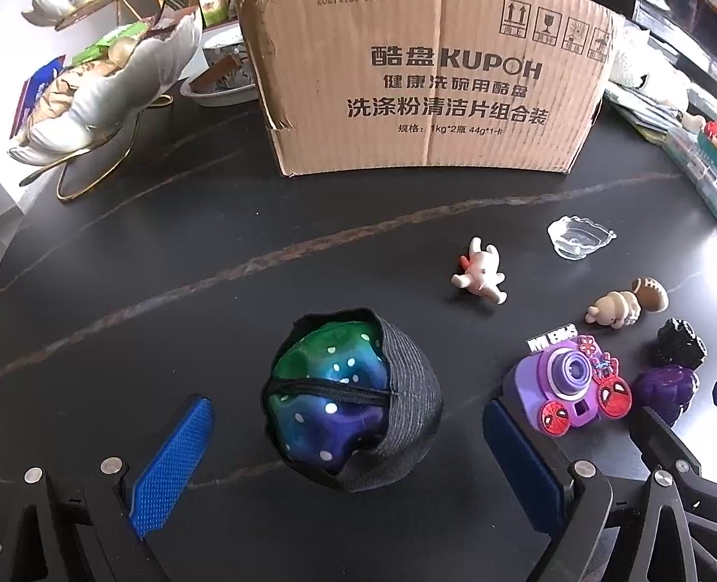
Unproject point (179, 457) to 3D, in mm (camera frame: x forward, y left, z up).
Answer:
(77, 53, -49)

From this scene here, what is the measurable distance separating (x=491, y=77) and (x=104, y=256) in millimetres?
309

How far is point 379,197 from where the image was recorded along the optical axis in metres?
0.211

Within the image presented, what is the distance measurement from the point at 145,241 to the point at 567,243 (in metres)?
0.295

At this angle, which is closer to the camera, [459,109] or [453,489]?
[453,489]

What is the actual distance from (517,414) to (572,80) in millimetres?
204

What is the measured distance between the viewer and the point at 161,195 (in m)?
0.236

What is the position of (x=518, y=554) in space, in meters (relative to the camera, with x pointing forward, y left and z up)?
(0.098, -0.075, -0.119)

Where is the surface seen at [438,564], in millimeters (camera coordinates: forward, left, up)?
(101, -37, -119)

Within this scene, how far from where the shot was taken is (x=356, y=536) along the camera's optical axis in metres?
0.111

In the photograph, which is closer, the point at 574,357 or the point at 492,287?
the point at 574,357

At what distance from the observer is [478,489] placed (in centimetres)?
11.9

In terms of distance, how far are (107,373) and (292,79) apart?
8.29 inches

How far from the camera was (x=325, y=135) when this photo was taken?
195 millimetres

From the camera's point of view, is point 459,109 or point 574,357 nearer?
point 574,357

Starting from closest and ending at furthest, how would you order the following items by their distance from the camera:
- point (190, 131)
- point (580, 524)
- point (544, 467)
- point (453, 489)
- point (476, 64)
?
point (580, 524) → point (544, 467) → point (453, 489) → point (476, 64) → point (190, 131)

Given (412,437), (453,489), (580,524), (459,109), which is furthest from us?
(459,109)

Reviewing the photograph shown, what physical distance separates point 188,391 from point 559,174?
1.007 ft

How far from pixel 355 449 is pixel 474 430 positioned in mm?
75

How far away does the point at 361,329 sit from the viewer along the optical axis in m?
0.102

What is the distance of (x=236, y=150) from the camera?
0.257 meters

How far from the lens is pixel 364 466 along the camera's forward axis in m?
0.084

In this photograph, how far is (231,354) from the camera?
15.9 centimetres
